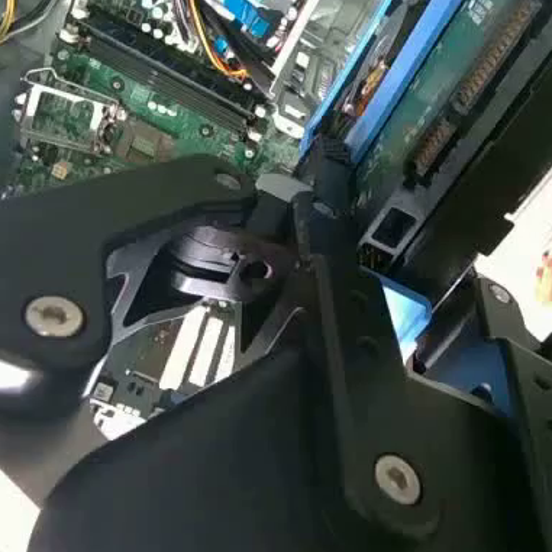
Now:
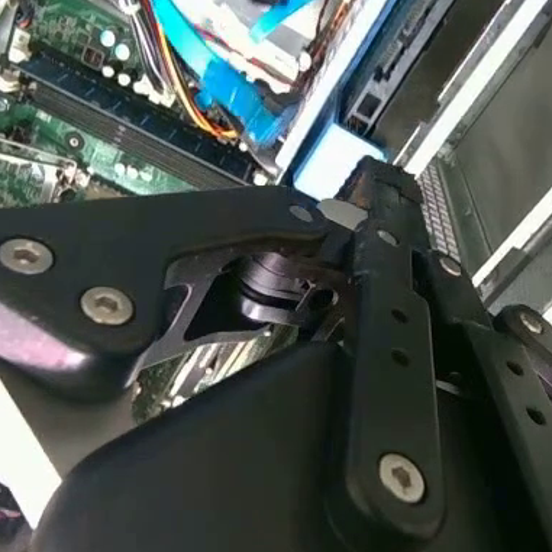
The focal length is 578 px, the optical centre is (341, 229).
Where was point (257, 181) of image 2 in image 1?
[257, 113]
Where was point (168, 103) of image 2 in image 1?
[192, 50]
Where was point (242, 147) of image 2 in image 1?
[247, 86]
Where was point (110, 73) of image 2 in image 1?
[148, 28]
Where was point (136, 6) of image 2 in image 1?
out of view
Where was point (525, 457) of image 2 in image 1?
on the gripper
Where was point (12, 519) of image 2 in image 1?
hidden
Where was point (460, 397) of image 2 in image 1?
on the gripper
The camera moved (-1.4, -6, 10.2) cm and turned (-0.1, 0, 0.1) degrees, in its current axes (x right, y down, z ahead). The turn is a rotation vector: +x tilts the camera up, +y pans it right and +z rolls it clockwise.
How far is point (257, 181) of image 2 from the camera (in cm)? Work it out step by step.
In image 1: (257, 113)
Lens distortion: small
Corrected for the turn = (257, 113) rotated by (0.1, 0, -0.1) degrees = (257, 112)
Parallax in y = 112 - 181 = -69 px
Pixels from centre = 112 - 229 = -117 px
Depth = (focal length * move down - pixels from centre * move ahead) / parallax = (578 * (-6) - (-117) * 10.2) / (-69) = (-3468 - (-1193.4)) / (-69) = -2274.6 / (-69) = 33.0 cm
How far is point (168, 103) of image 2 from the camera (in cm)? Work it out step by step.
In image 1: (192, 50)
Lens distortion: small
Corrected for the turn = (192, 50) rotated by (0.1, 0, -0.1) degrees = (192, 49)
Parallax in y = 49 - 103 = -54 px
Pixels from centre = 49 - 229 = -180 px
Depth = (focal length * move down - pixels from centre * move ahead) / parallax = (578 * (-6) - (-180) * 10.2) / (-54) = (-3468 - (-1836)) / (-54) = -1632 / (-54) = 30.2 cm
